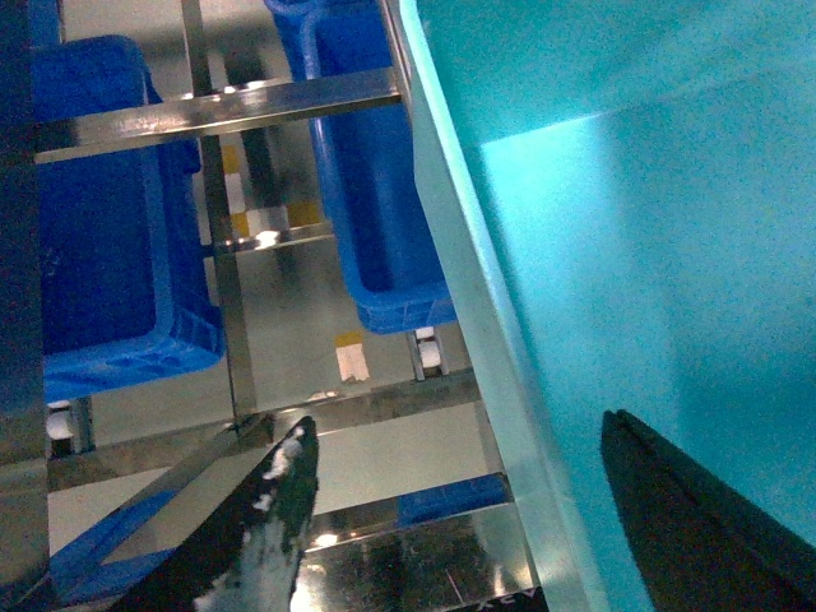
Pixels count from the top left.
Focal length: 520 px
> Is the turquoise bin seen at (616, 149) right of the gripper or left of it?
right
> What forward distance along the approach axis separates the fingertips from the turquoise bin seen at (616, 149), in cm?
15.0 centimetres
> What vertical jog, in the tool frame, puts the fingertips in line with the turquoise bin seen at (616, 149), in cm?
up 2.0 centimetres
